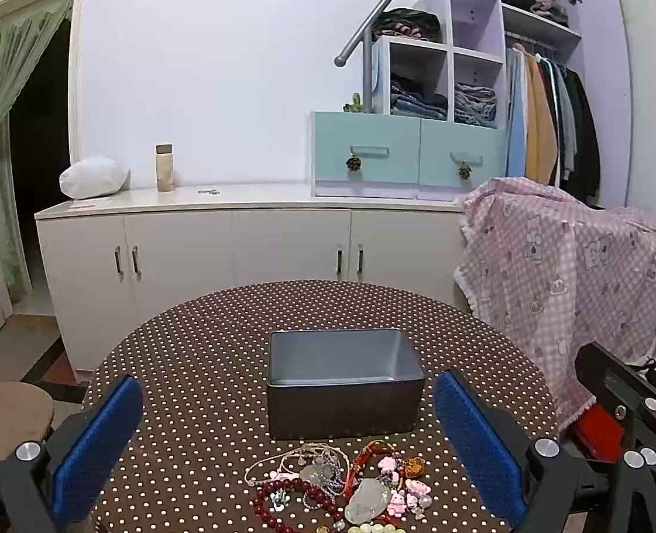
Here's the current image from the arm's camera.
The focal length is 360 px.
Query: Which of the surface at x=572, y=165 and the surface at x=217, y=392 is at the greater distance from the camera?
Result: The surface at x=572, y=165 is more distant.
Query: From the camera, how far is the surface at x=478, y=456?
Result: The depth is 8.1 centimetres.
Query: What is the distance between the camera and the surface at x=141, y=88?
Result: 130.5 centimetres, roughly.
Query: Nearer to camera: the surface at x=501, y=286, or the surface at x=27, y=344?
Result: The surface at x=501, y=286 is closer.
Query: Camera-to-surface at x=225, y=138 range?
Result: It's about 143.5 centimetres away.
